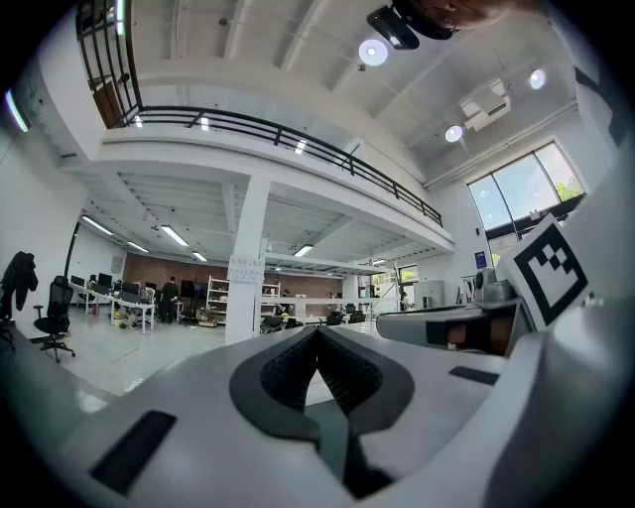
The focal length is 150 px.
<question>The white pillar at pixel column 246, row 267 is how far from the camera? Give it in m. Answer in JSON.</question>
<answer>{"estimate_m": 1.15}</answer>
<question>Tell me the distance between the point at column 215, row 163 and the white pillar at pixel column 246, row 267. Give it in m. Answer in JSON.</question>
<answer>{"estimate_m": 1.10}</answer>
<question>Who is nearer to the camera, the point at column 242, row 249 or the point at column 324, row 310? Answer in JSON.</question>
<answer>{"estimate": "point at column 242, row 249"}</answer>
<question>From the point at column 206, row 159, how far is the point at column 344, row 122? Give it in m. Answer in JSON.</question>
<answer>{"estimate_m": 3.26}</answer>
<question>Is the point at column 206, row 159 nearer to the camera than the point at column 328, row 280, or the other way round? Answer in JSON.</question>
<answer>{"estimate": "point at column 206, row 159"}</answer>
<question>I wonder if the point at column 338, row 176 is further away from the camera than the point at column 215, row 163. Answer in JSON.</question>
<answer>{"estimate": true}</answer>
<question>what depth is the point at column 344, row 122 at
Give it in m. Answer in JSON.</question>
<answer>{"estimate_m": 2.83}</answer>
